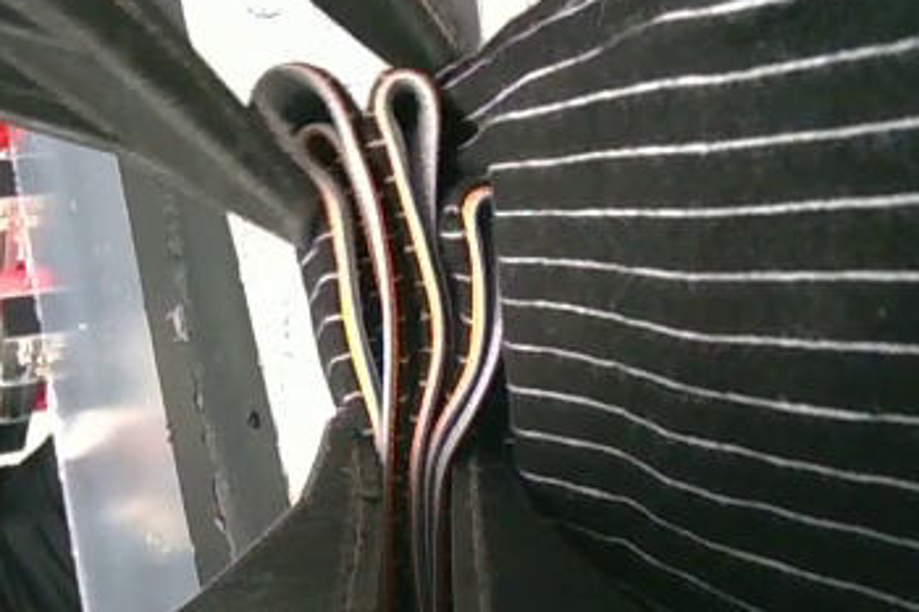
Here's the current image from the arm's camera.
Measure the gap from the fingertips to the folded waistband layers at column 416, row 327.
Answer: The distance separating the folded waistband layers at column 416, row 327 from the fingertips is 0.027 m.
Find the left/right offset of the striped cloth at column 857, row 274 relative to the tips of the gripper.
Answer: To line the gripper up with the striped cloth at column 857, row 274, it needs to move 0.037 m to the right.
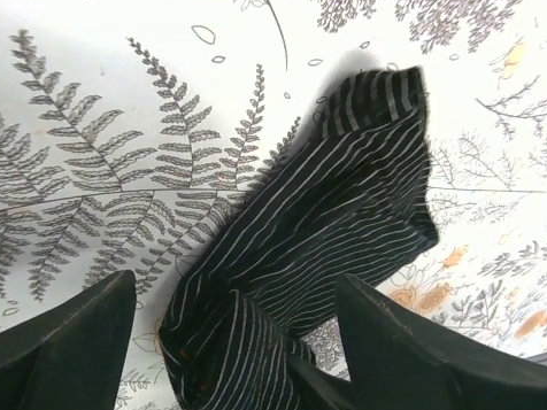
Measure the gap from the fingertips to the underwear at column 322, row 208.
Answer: The distance separating the underwear from the fingertips is 0.059 m.
